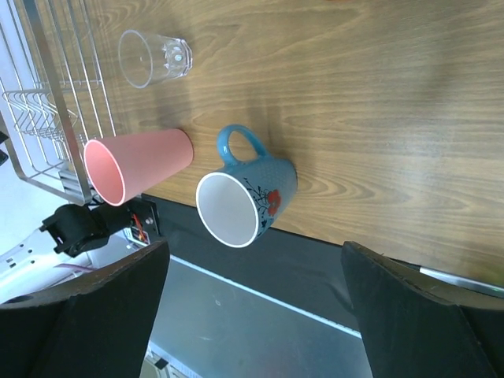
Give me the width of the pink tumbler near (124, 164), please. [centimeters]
7.3
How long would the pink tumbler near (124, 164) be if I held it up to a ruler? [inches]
5.6
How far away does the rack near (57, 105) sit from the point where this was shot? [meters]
0.427
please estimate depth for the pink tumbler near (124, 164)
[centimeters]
36.1
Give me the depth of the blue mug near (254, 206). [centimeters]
28.2
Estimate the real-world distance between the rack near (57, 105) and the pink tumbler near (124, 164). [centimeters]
16.6
